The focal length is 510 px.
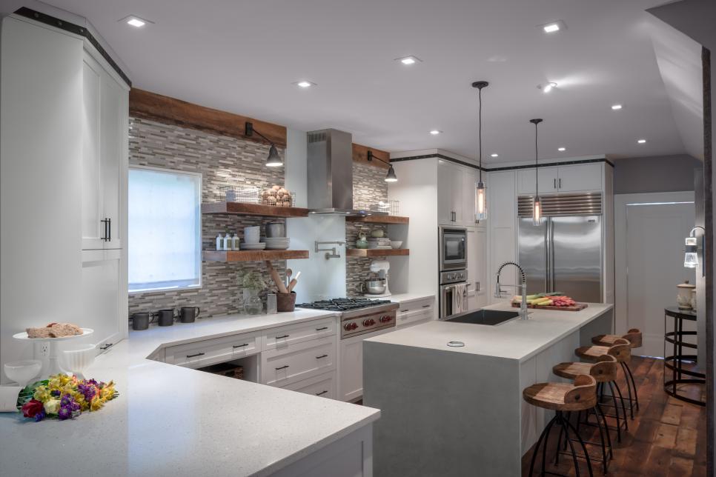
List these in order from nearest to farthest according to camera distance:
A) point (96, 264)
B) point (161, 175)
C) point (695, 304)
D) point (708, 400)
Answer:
point (708, 400) → point (96, 264) → point (161, 175) → point (695, 304)

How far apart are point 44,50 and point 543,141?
4.79 metres

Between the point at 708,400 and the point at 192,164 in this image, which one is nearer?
the point at 708,400

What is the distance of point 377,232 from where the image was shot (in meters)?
5.99

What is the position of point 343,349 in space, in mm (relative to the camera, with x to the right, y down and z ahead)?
(-130, 999, 4629)

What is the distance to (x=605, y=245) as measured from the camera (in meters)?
6.46

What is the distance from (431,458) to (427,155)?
3.95 m

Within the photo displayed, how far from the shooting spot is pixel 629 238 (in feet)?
22.3

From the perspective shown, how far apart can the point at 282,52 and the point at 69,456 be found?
2337 mm

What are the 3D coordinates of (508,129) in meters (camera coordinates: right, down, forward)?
(1.49, -1.08, 5.10)

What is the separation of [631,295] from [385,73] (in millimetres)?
5179

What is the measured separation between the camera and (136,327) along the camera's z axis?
11.7 ft

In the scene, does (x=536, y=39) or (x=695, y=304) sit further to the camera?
(x=695, y=304)

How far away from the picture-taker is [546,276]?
6793mm

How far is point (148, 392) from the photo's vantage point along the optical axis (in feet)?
6.84

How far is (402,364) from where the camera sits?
3.05 m

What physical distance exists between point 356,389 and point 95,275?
2.78 m

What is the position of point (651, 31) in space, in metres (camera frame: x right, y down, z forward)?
(1.54, -1.09, 2.70)

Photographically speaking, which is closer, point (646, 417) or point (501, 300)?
point (646, 417)

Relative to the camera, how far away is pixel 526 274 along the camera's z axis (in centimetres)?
695

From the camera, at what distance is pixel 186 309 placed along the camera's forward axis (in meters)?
3.89

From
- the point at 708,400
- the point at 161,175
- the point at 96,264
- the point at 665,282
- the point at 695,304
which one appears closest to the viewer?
the point at 708,400

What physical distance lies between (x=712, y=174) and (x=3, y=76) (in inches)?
117
